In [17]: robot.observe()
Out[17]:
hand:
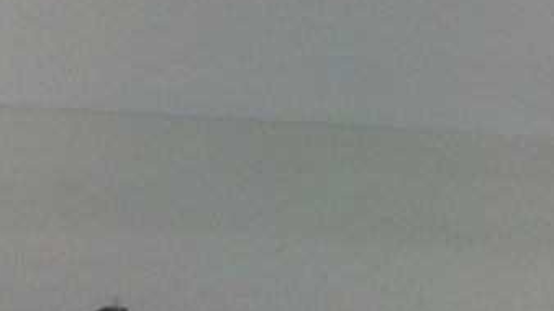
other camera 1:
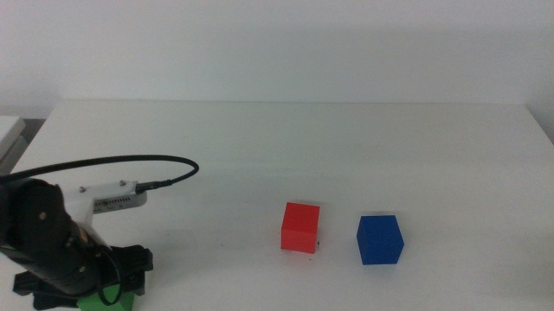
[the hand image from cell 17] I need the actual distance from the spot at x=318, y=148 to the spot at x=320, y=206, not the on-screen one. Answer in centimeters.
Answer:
10.0 cm.
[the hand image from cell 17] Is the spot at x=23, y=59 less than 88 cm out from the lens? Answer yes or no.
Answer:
Yes.
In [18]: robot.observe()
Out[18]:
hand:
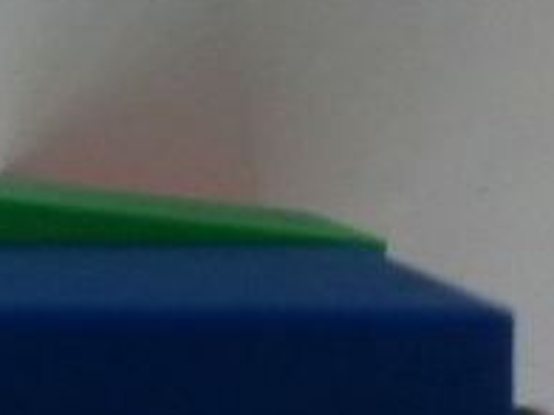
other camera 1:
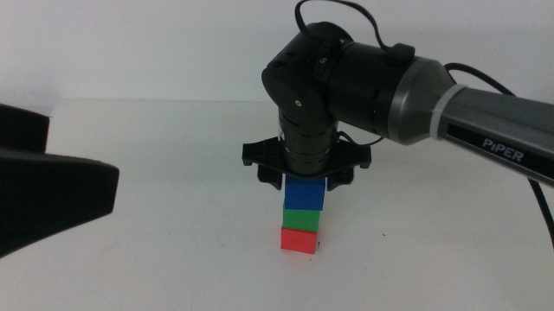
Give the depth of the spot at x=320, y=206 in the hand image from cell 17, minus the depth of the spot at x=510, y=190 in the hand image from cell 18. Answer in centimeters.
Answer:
27.9 cm.
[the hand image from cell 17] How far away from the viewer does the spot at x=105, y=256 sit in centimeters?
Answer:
46.3 cm.
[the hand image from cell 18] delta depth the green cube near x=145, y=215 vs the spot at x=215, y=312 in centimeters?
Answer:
10.6 cm.
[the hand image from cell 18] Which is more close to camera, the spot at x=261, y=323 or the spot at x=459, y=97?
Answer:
The spot at x=261, y=323.
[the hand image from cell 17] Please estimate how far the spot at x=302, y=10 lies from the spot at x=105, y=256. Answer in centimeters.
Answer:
26.3 cm.
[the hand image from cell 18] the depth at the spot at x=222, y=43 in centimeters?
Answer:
23.6 cm.
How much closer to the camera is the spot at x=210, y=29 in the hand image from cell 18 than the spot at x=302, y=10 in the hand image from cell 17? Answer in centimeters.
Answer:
37.1 cm.
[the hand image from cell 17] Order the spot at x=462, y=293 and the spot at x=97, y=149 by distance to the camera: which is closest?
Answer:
The spot at x=462, y=293.
